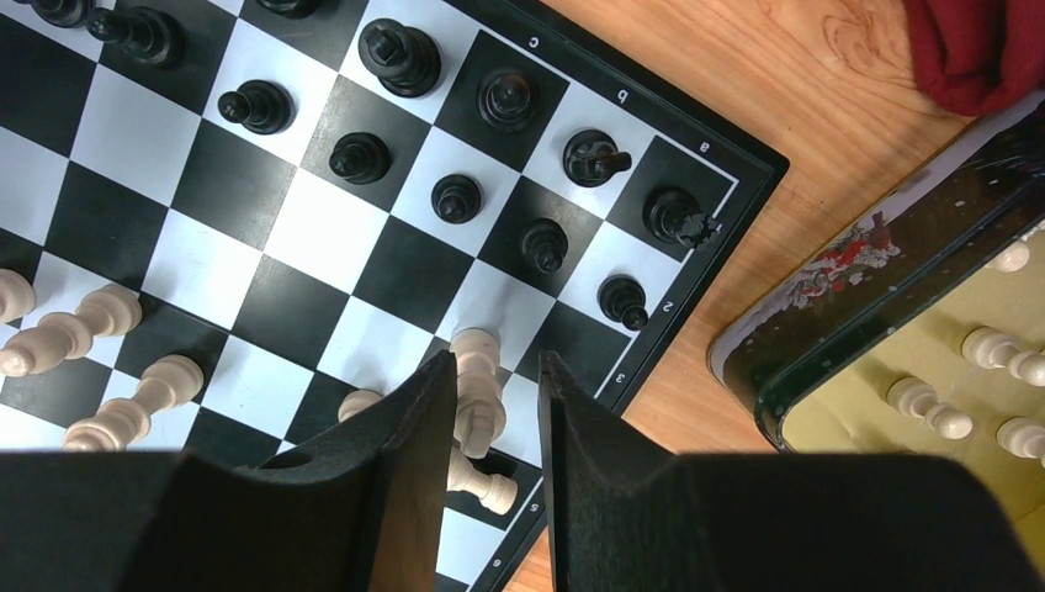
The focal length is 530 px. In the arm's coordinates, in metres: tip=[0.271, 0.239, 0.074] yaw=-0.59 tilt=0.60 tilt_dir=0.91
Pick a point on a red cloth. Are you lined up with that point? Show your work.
Red cloth: at (977, 37)
Where the gripper would land if lowered vertically: (496, 320)
Error right in the picture ≈ 0.145 m
Error up in the picture ≈ 0.090 m
Picture right, in the arm's axes = (cos(yaw), sin(yaw)) = (cos(-0.59), sin(-0.59)) = (0.831, -0.556)
Picture up, in the arm's axes = (-sin(yaw), cos(yaw)) = (0.556, 0.831)
Move = error right × picture right + error up × picture up = 0.145 × (0.831, -0.556) + 0.090 × (0.556, 0.831) = (0.171, -0.006) m
Target = tip + move = (0.271, 0.239) + (0.171, -0.006) = (0.442, 0.233) m
Length of the move = √(0.171² + (-0.006)²) = 0.171 m
Lined up (within 0.02 m)? 0.171 ≥ 0.02, so no
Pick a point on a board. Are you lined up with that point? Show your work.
Board: at (306, 280)
Where the gripper would land if lowered vertically: (496, 320)
Error right in the picture ≈ -0.064 m
Error up in the picture ≈ 0.015 m
Picture right, in the arm's axes = (cos(yaw), sin(yaw)) = (cos(-0.59), sin(-0.59)) = (0.831, -0.556)
Picture up, in the arm's axes = (-sin(yaw), cos(yaw)) = (0.556, 0.831)
Move = error right × picture right + error up × picture up = -0.064 × (0.831, -0.556) + 0.015 × (0.556, 0.831) = (-0.045, 0.048) m
Target = tip + move = (0.271, 0.239) + (-0.045, 0.048) = (0.226, 0.287) m
Length of the move = √((-0.045)² + 0.048²) = 0.066 m
Lined up (within 0.02 m)? 0.066 ≥ 0.02, so no
